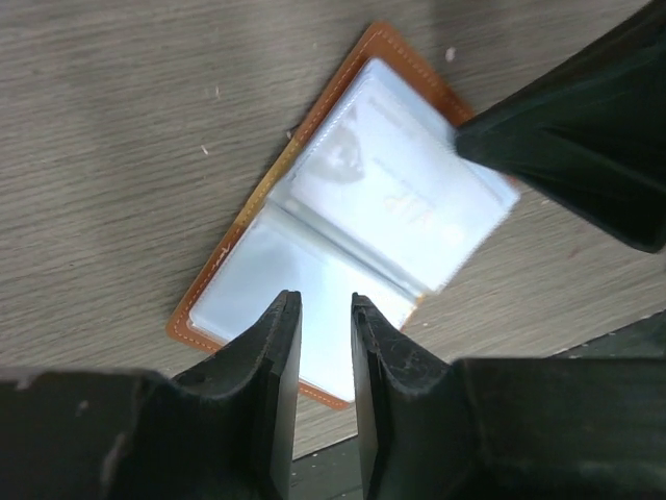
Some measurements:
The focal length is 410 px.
> Quick one: depth of the spot at (568, 104) (metres)? Tell me briefly.
Looking through the camera, the spot at (568, 104) is about 0.125 meters away.
> Determine whether the spot at (402, 188) is positioned farther from the camera than the spot at (476, 372).
yes
> Straight-line distance, the spot at (497, 383) to the spot at (52, 82) (metres)? Tell me briefly.
The spot at (497, 383) and the spot at (52, 82) are 0.171 meters apart.
> Find the distance between the spot at (476, 372) and the spot at (402, 188). Give it in metres. Tell me briefly.
Taking depth into account, the spot at (476, 372) and the spot at (402, 188) are 0.148 meters apart.
> I want to know how far the spot at (497, 383) is from the camera. Give it in metres. Tell me briefly.
From the lens, the spot at (497, 383) is about 0.034 meters away.
> is the camera less than 0.11 meters away from the spot at (52, 82)
no
> what depth is the spot at (240, 85) at
Give it in metres. Tell me briefly.
The depth of the spot at (240, 85) is 0.159 meters.
